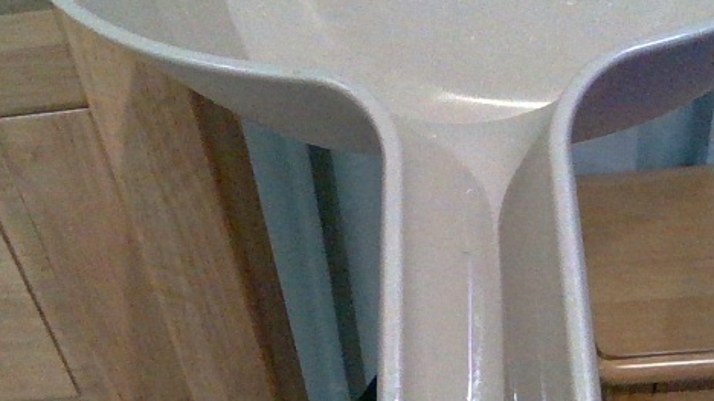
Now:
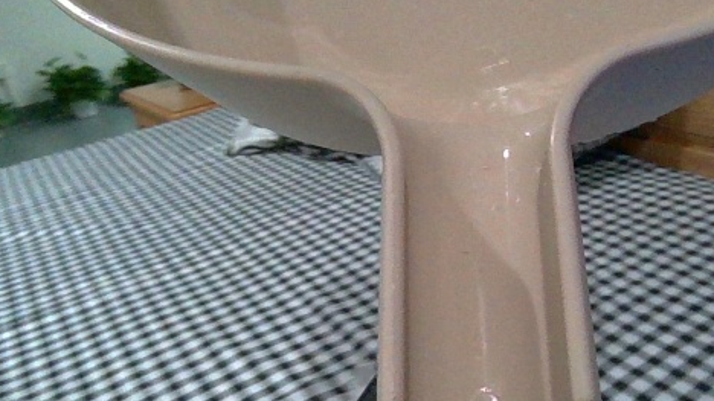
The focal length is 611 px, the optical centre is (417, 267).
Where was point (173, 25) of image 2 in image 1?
[166, 28]
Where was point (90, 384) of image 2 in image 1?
hidden
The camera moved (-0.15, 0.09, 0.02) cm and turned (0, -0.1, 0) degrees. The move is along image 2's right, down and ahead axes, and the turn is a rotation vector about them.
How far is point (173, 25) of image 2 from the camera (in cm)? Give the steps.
In image 1: (166, 28)
Lens distortion: small
Without the rotation = (166, 28) rotated by (0, 0.1, 0) degrees = (167, 28)
Shift in x = 167 - 173 = -6 px, too small to triangulate
Depth by eye ≈ 17.0 cm
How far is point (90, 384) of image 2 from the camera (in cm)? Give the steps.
In image 1: hidden, so can't triangulate
Depth by eye ≈ 54.8 cm
